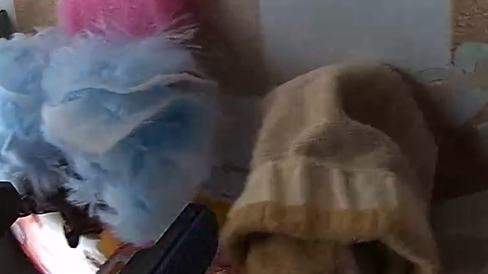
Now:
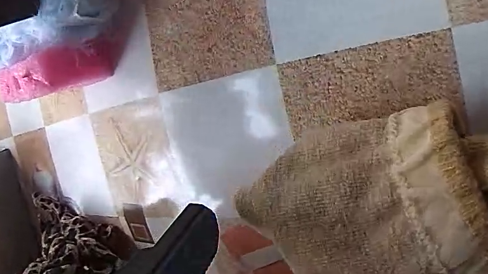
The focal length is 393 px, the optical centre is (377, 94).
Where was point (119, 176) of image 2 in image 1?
hidden
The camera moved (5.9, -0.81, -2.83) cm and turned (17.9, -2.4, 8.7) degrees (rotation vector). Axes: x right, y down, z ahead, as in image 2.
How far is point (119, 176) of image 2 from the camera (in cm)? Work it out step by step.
Match in image 1: hidden, so can't triangulate
Depth by eye ≈ 17.9 cm
